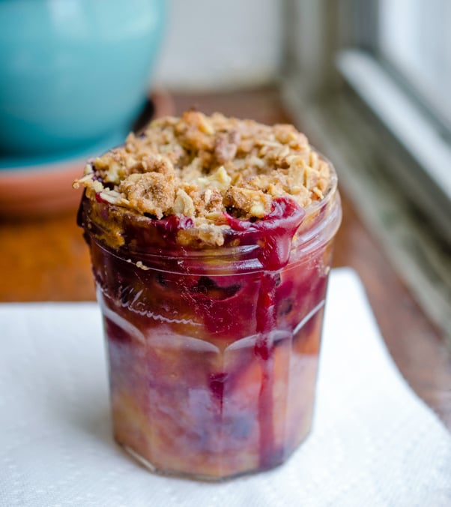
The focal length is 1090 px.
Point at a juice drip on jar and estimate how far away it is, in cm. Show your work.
Pixel: (266, 306)
Endpoints: (264, 468), (275, 200)
Apparent span = √((275 - 264)² + (468 - 200)²) = 268 px
Real span ≈ 8.4 cm
Distance from the camera = focal length × real span / apparent span = 1090 × 8.4 / 268 = 34.2 cm
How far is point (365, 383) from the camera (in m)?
0.424
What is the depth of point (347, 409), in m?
0.414
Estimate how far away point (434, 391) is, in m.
0.429
